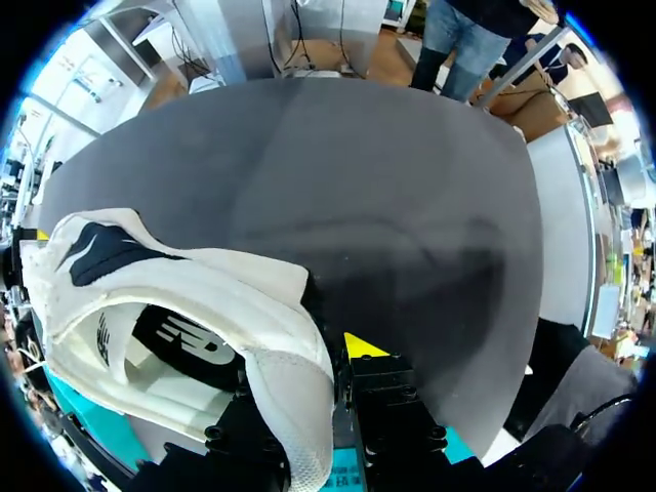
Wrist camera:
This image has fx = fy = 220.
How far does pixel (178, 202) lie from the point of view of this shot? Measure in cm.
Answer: around 26.5 cm
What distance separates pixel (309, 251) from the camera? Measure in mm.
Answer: around 273 mm
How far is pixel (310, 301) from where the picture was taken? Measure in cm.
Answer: around 27.0 cm
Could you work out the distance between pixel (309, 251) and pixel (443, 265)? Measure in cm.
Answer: around 19.3 cm
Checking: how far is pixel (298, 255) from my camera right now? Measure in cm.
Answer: around 27.2 cm
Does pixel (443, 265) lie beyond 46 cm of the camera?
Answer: no
